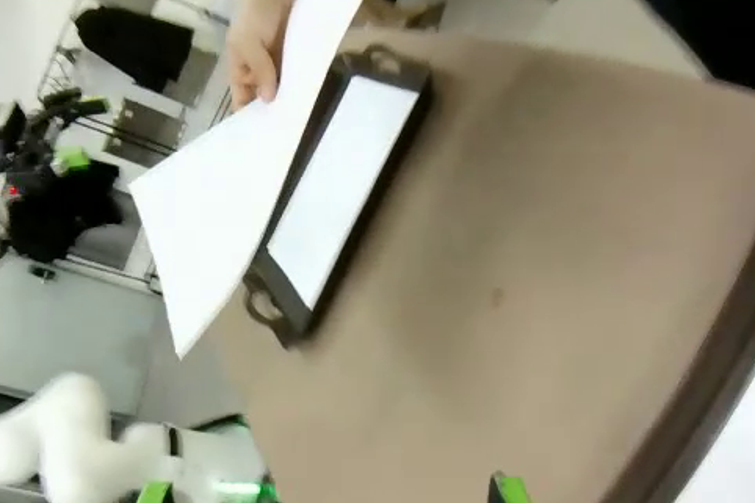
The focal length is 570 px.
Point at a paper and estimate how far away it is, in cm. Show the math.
Position in the image: (348, 160)
Opposite edges: (288, 279), (385, 85)
Size in pixels = √((385 − 288)² + (279 − 85)²) = 217 px
Actual size ≈ 30.3 cm
Depth = focal length × actual size / size in pixels = 570 × 30.3 / 217 = 79.6 cm
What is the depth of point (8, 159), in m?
0.590
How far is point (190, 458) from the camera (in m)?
0.935
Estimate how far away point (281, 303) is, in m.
0.804
